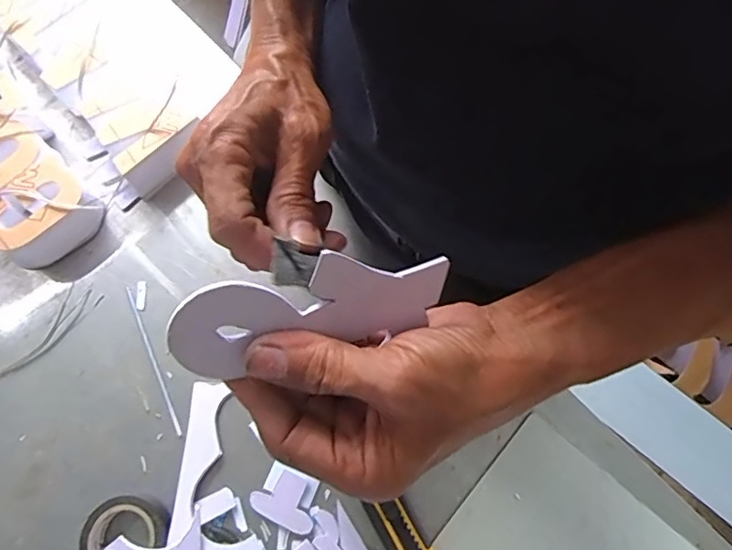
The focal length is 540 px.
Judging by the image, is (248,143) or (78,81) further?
(78,81)

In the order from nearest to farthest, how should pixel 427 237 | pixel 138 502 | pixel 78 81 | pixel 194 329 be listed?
pixel 194 329 < pixel 427 237 < pixel 138 502 < pixel 78 81

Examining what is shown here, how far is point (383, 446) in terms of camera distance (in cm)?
22.3

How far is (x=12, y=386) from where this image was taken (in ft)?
1.435

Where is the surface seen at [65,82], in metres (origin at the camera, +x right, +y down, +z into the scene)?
(-0.270, -0.172, 0.482)

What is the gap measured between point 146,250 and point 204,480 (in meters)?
0.205

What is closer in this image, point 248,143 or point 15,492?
point 248,143

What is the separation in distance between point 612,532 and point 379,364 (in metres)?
0.307

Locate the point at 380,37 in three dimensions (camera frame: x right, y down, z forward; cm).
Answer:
(0.7, -11.8, 26.8)

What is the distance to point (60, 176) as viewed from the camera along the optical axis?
1.478ft

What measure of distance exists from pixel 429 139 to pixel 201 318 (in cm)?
15.0

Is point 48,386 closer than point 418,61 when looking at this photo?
No

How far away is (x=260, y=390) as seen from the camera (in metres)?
0.229

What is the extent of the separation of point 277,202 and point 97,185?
32.4 cm

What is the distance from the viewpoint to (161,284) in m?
0.469

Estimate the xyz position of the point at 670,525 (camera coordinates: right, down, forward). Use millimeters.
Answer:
(230, 189, 406)

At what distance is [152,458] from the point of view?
0.423 m

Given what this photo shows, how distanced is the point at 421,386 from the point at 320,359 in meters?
0.042

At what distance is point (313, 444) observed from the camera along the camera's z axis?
0.749 ft

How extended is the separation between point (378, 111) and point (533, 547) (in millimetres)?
335

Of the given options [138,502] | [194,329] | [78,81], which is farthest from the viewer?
[78,81]

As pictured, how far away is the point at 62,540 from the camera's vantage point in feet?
1.323

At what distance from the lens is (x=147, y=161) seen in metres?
0.461
